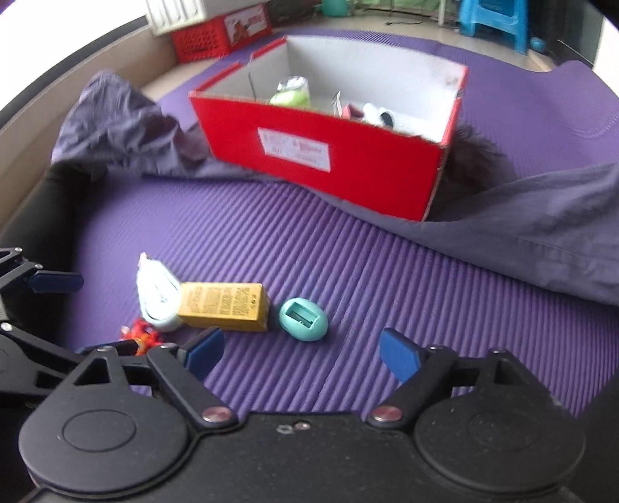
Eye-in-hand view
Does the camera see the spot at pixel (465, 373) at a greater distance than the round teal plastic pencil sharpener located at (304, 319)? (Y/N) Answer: N.
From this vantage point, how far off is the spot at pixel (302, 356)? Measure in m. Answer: Roughly 0.218 m from the viewpoint.
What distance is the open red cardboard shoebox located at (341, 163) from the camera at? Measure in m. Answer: Looks like 0.248 m.
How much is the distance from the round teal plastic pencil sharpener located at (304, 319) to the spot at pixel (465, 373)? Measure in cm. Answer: It's about 15.2 cm.
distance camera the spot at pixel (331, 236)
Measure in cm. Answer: Depth: 27.7 cm.
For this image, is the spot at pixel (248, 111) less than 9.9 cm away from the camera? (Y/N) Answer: N.
